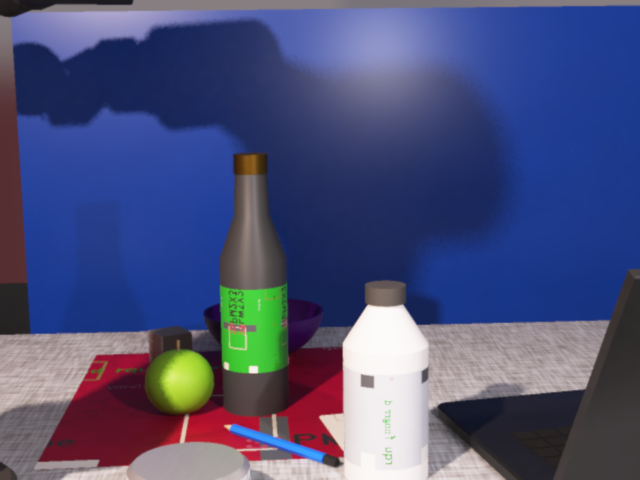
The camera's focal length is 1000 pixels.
Does the bottle located at (253, 299) surpass 83 mm in width?
No.

Whats the length of the bottle located at (253, 299)
Measure in mm. Use a full sentence.
The longest visible dimension of the bottle located at (253, 299) is 233 mm.

Could you work out the distance between the pencil located at (284, 445) and the bottle located at (253, 299) (mm)? Use a full sentence.
Measured point to point, the pencil located at (284, 445) and the bottle located at (253, 299) are 136 mm apart.

